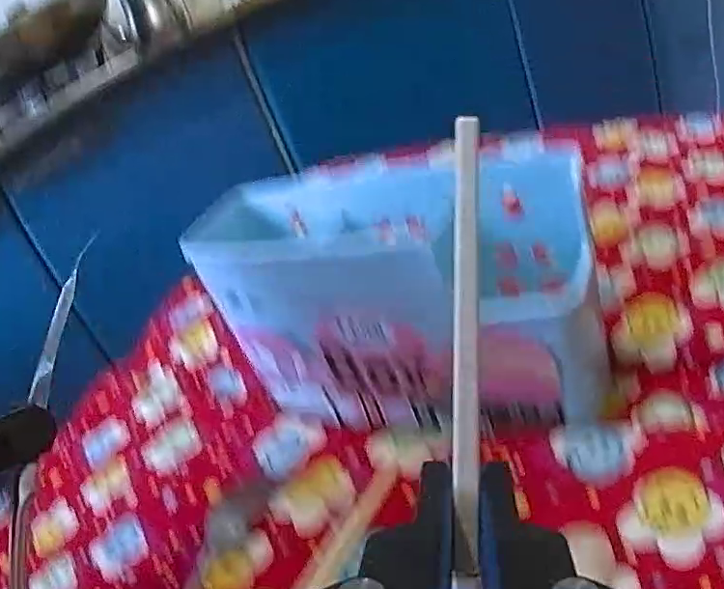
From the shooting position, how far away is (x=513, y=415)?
0.25 m

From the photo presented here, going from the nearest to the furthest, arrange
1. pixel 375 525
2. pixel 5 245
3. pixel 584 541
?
pixel 584 541
pixel 375 525
pixel 5 245

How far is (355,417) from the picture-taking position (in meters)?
0.30

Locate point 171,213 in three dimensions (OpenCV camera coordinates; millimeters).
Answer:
(-272, -114, 805)

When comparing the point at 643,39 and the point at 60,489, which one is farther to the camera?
the point at 643,39

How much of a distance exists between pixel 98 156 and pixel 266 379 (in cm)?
56.2

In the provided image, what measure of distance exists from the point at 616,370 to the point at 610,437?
5.9cm

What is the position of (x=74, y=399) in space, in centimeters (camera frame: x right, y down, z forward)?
(-44.1, 14.9, 81.5)

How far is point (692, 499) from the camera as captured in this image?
0.615ft

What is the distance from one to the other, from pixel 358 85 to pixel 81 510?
722 millimetres

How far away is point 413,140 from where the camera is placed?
94.5 centimetres

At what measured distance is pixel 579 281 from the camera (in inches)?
8.50

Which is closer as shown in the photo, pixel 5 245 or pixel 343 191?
pixel 343 191

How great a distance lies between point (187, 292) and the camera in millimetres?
508

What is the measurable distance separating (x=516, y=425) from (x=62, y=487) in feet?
1.00

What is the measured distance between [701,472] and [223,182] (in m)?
0.75

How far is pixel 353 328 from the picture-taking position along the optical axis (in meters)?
0.26

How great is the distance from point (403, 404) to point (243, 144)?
636mm

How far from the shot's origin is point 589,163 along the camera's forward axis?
0.43m

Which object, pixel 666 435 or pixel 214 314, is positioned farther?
pixel 214 314

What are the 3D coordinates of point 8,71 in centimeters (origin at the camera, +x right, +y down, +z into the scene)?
(-56.1, -34.4, 75.5)

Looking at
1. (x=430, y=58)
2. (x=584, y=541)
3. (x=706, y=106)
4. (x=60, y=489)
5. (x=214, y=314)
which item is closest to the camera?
(x=584, y=541)

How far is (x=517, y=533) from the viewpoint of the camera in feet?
0.29
